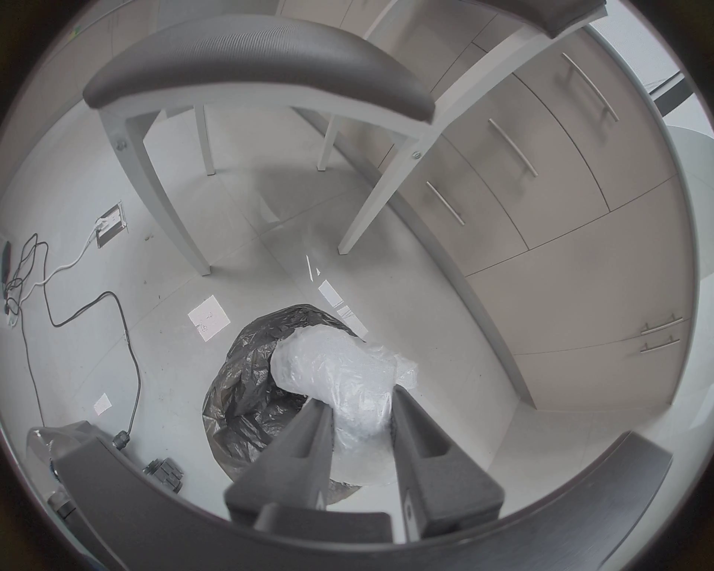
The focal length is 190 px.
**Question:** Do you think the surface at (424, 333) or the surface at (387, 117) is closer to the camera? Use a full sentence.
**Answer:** Comparing the surface at (424, 333) with the surface at (387, 117), the nearer to the camera is the surface at (387, 117).

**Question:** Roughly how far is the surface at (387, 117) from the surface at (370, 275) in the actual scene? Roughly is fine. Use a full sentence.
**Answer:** The straight-line distance between the surface at (387, 117) and the surface at (370, 275) is 435 mm.

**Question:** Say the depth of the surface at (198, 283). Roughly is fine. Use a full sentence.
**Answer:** The range from the camera to the surface at (198, 283) is 378 mm.

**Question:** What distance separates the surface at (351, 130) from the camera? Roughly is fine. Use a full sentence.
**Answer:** In this image, the depth of the surface at (351, 130) is roughly 528 mm.

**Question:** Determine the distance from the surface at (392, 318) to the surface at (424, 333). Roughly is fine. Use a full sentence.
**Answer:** The distance of the surface at (392, 318) from the surface at (424, 333) is about 130 mm.

